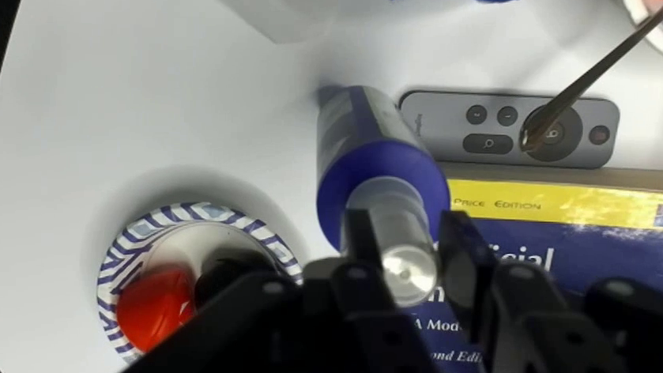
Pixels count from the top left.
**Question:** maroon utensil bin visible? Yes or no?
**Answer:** No.

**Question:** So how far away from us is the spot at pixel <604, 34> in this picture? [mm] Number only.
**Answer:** 369

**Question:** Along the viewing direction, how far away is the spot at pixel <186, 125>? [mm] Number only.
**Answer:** 392

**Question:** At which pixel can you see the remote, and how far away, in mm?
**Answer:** <459, 128>, 382mm

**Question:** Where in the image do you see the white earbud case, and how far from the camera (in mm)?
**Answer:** Can't see any white earbud case.

